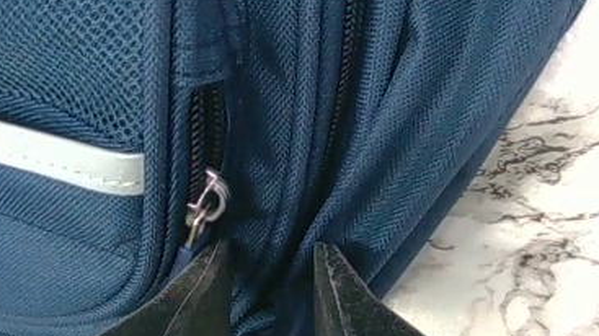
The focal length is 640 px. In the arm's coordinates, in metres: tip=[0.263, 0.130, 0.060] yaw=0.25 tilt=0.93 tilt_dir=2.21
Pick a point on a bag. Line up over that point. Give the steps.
Bag: at (95, 26)
Where the gripper would land: (277, 258)
Error right in the picture ≈ -0.009 m
Error up in the picture ≈ 0.048 m
Picture right, in the arm's axes = (cos(yaw), sin(yaw)) = (cos(0.25), sin(0.25)) = (0.969, 0.247)
Picture up, in the arm's axes = (-sin(yaw), cos(yaw)) = (-0.247, 0.969)
Move = error right × picture right + error up × picture up = -0.009 × (0.969, 0.247) + 0.048 × (-0.247, 0.969) = (-0.021, 0.044) m
Goal = tip + move = (0.263, 0.130) + (-0.021, 0.044) = (0.242, 0.174) m
Distance to move = √((-0.021)² + 0.044²) = 0.049 m
Lined up before the move (within 0.02 m)? 0.049 ≥ 0.02, so no
